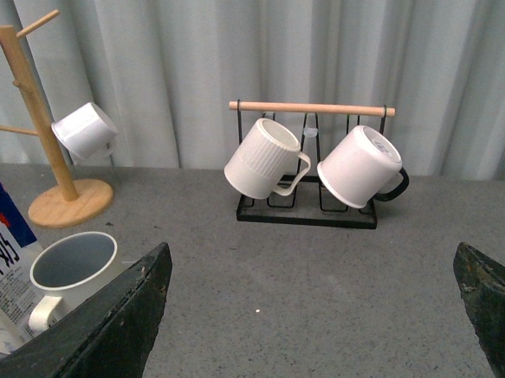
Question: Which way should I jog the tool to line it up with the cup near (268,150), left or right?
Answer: Left.

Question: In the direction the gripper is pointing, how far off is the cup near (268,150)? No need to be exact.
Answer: 14 inches.

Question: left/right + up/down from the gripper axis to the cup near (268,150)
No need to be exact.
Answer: 1 inch to the left, 6 inches down.

